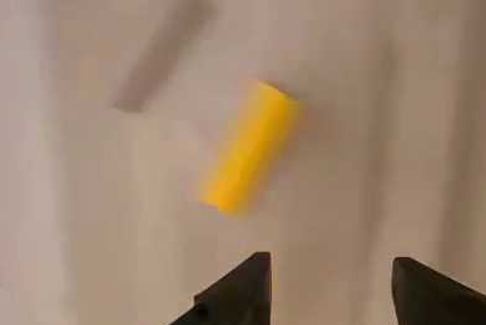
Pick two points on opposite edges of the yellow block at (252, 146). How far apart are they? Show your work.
Real size ≈ 7.6 cm
Opposite edges: (218, 207), (284, 92)
Apparent size = √((284 − 218)² + (207 − 92)²) = 133 px
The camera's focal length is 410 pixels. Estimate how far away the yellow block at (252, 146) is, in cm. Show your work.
Depth = focal length × real size ÷ apparent size = 410 × 7.6 ÷ 133 = 23.4 cm
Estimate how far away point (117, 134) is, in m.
0.243
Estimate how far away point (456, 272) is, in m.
0.264
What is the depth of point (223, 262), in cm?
26.4
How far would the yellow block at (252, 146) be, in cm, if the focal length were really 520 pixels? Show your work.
Depth = focal length × real size ÷ apparent size = 520 × 7.6 ÷ 133 = 29.7 cm
